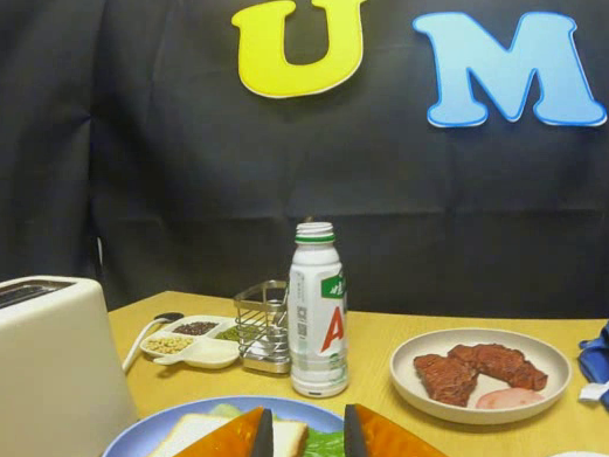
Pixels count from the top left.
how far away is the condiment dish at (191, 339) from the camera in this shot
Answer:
50.1 centimeters.
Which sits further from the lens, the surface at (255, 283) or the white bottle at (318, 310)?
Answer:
The surface at (255, 283).
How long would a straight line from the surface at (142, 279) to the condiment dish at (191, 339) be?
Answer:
45.3 centimeters.
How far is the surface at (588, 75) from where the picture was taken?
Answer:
51.2 centimeters.
